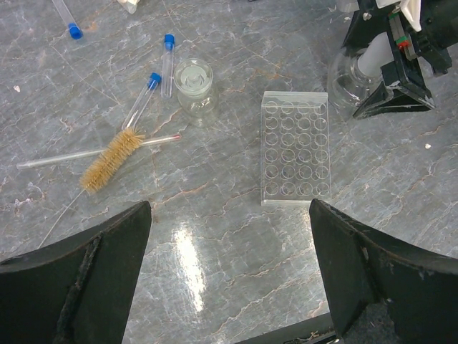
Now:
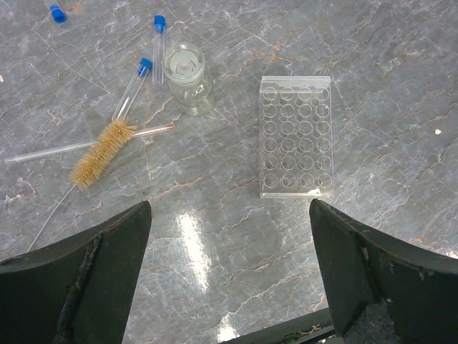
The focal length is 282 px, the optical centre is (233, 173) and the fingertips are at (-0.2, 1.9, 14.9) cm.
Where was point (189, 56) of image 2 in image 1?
[199, 71]
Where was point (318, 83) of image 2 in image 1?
[316, 99]
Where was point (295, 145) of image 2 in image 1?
[294, 156]
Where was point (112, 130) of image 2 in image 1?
[122, 138]
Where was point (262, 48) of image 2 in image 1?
[264, 66]
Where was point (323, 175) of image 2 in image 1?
[321, 185]
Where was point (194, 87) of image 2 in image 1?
[201, 100]
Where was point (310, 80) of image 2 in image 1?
[309, 96]
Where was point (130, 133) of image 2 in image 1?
[139, 142]
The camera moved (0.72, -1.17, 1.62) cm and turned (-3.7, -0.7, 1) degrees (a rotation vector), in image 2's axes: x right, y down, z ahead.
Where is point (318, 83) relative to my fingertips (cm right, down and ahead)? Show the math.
Match in image 1: (316, 99)
Lens distortion: small
With the camera's turn undone = (316, 99) rotated by (3.7, 0.7, -1) degrees = (320, 77)
Disparity in y = 77 - 83 = -6 px, too small to triangulate
Estimated depth ≈ 30.3 cm
Right of the camera ≈ 9.3 cm
Down from the camera ≈ -9.7 cm
From the fingertips = (right, down, depth) - fingertips = (9.3, -9.7, 30.3) - (-0.2, 1.9, 14.9) = (9.5, -11.6, 15.4) cm
Would closing now pinch that exact spot? no
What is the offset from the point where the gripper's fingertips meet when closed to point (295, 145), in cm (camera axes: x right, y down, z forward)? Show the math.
Match in image 1: (294, 156)
Lens distortion: small
With the camera's turn undone = (294, 156) rotated by (3.7, 0.7, -1) degrees = (298, 136)
Disparity in y = 136 - 145 = -9 px, too small to triangulate
Estimated depth ≈ 31.8 cm
Right of the camera = (x - centre x) * depth / focal length = (295 - 233) * 31.8 / 282 = 7.0 cm
Down from the camera = (y - centre y) * depth / focal length = (145 - 173) * 31.8 / 282 = -3.2 cm
From the fingertips = (right, down, depth) - fingertips = (7.0, -3.2, 31.8) - (-0.2, 1.9, 14.9) = (7.2, -5.1, 16.9) cm
Would closing now pinch that exact spot? no
